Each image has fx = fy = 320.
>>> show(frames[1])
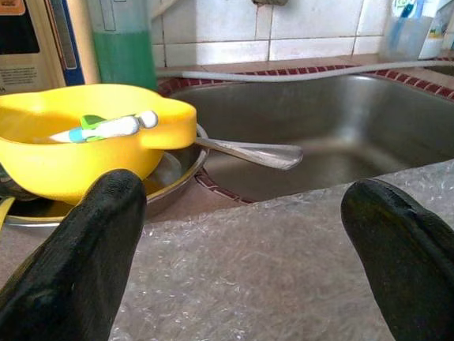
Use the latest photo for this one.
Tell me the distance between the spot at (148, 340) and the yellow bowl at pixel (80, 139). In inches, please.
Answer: 3.9
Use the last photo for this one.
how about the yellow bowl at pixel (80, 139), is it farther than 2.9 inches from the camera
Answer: Yes
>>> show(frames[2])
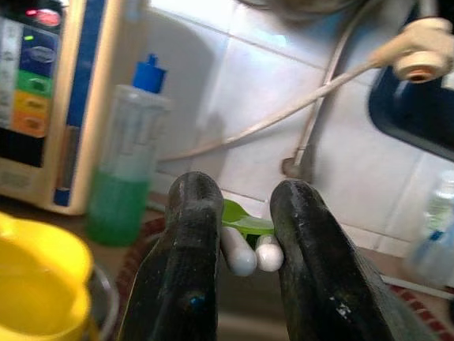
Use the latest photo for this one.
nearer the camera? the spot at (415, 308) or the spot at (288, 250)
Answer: spot at (288, 250)
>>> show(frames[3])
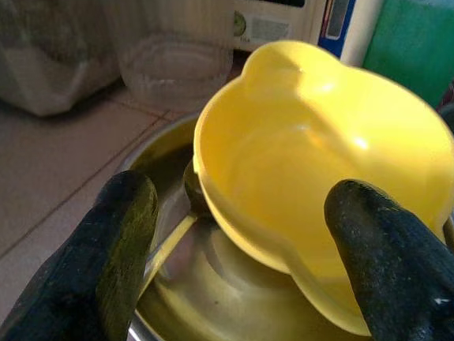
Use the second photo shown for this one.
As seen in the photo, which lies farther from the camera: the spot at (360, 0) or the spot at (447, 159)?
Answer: spot at (447, 159)
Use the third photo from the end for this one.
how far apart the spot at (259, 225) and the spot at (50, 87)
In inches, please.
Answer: 10.6
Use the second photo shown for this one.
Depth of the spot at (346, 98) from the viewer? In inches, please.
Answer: 20.5
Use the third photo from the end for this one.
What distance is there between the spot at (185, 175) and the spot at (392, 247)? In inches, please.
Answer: 5.4
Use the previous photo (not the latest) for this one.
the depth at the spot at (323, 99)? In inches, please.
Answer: 19.3
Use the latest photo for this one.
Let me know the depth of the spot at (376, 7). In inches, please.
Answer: 8.0
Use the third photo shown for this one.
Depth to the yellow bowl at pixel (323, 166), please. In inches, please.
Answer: 7.1
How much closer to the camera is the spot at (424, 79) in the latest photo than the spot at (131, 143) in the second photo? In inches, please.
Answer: 4.3
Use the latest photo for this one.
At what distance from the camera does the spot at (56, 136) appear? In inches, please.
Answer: 9.8
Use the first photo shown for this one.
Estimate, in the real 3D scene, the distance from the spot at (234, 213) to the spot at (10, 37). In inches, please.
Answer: 10.5
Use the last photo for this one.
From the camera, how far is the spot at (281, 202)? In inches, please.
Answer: 6.6
